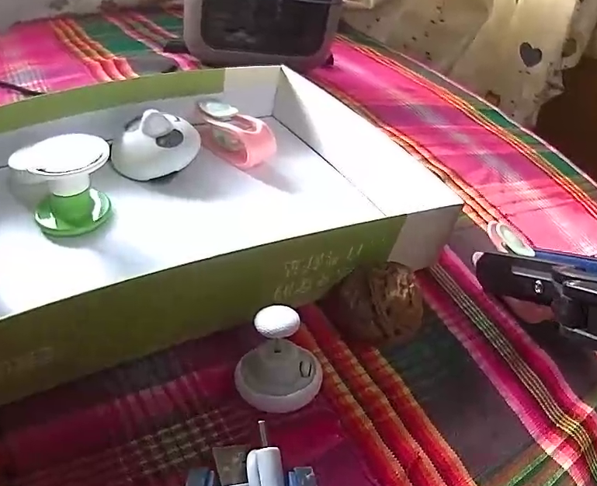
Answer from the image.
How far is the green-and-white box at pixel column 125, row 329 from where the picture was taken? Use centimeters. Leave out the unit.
12.7
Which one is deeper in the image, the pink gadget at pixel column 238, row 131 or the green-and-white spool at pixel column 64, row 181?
pink gadget
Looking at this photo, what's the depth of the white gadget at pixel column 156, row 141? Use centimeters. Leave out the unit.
21.2
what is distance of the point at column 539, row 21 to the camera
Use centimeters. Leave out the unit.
78.5
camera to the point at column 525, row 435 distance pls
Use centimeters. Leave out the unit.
15.1
